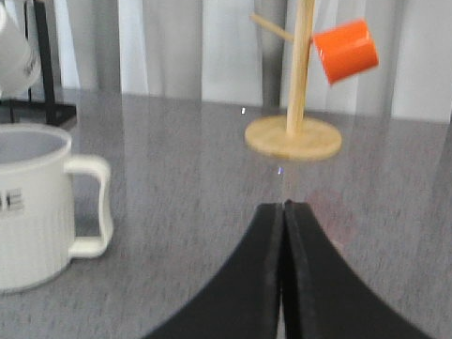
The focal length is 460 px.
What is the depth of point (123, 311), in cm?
31.5
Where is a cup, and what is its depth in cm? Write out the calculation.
Position in the image: (32, 243)
Endpoints: (49, 127), (49, 279)
Size in the image = 279 − 127 = 152 px
Actual size ≈ 11.2 cm
Depth = focal length × actual size / size in the image = 460 × 11.2 / 152 = 33.9 cm
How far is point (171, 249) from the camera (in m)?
0.382
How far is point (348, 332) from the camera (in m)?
0.062
